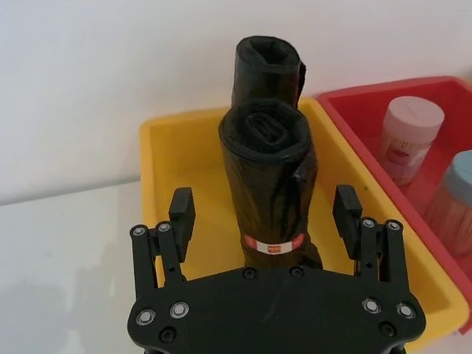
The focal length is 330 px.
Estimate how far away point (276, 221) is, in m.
0.168
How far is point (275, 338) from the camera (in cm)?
9.4
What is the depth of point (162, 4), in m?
0.249
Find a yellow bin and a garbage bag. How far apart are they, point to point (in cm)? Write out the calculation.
Yellow bin: pixel (181, 145), depth ~ 33.7 cm
Garbage bag: pixel (265, 135), depth ~ 14.7 cm
Difference across the image ~ 8.1 cm
Depth difference = 33.7 - 14.7 = 19.0 cm
Distance = sqrt(difference across the image**2 + depth difference**2) = sqrt(8.1**2 + 19.0**2) = 20.7 cm
